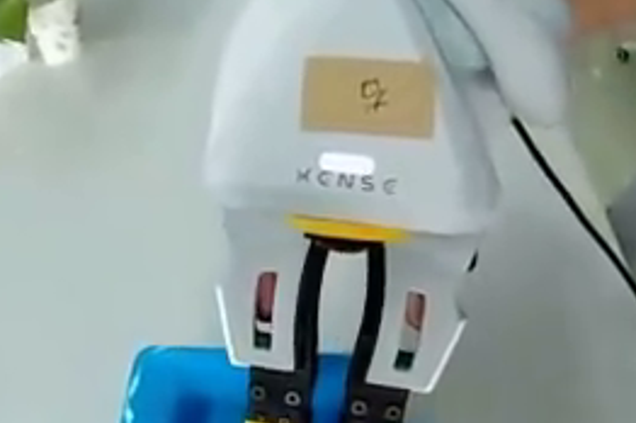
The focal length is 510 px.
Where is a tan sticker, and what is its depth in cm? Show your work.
Pixel: (360, 96)
Edge pixels: (304, 93), (435, 101)
Apparent size = √((435 − 304)² + (101 − 93)²) = 131 px
Physical size ≈ 2.5 cm
Distance = focal length × physical size ÷ apparent size = 510 × 2.5 ÷ 131 = 9.7 cm
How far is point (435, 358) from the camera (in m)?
0.17
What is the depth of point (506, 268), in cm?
32.1
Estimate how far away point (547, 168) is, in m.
0.38
